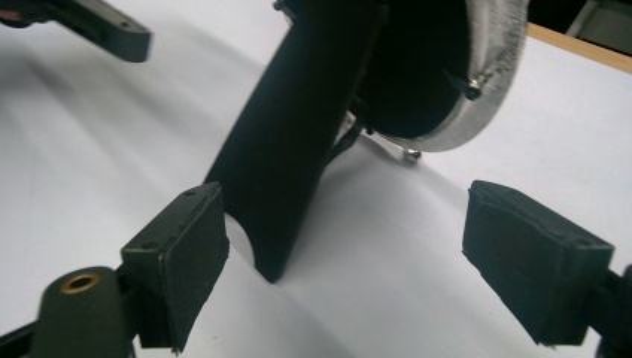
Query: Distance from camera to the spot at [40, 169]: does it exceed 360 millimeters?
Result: Nope
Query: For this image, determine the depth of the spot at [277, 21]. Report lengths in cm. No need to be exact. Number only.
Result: 34
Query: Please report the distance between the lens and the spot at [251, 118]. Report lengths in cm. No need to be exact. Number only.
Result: 15
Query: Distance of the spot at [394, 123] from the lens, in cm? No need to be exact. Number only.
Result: 17
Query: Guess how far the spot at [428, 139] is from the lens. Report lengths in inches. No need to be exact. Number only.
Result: 6
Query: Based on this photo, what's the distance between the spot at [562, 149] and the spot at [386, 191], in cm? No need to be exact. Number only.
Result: 15
